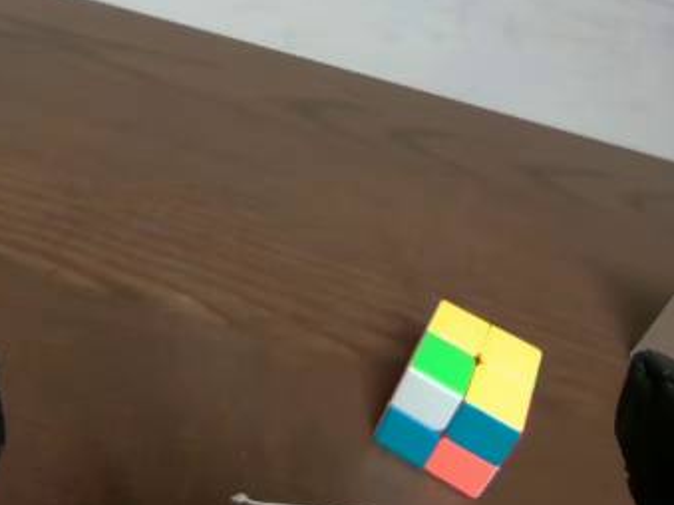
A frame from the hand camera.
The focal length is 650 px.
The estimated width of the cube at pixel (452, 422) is 4.9 cm.
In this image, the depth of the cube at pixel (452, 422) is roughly 26.0 cm.
